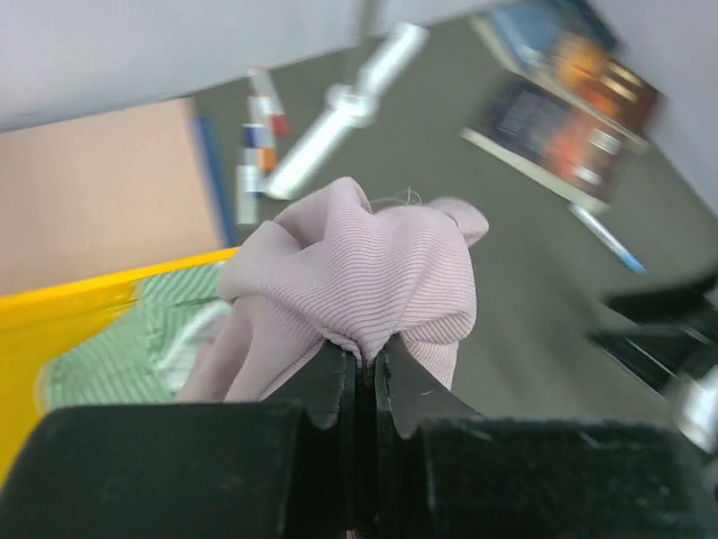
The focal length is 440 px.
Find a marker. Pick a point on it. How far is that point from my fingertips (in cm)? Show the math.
Where the fingertips would meet: pixel (367, 326), depth ≈ 14.9 cm
Marker: pixel (585, 216), depth ≈ 60.8 cm
Ahead = object depth − fingertip depth = 60.8 − 14.9 = 45.9 cm
Right of the fingertips ≈ 30.6 cm
Down from the fingertips ≈ -9.4 cm
Total distance = √(ahead² + right² + down²) = √(45.9² + 30.6² + (-9.4)²) = 56.0 cm
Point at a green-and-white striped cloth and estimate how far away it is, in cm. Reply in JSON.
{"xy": [108, 370], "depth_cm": 45.7}
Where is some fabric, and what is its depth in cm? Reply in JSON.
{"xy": [350, 275], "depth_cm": 11.4}
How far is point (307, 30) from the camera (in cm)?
62.5
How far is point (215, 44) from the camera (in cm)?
57.7
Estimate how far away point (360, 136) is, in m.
0.63
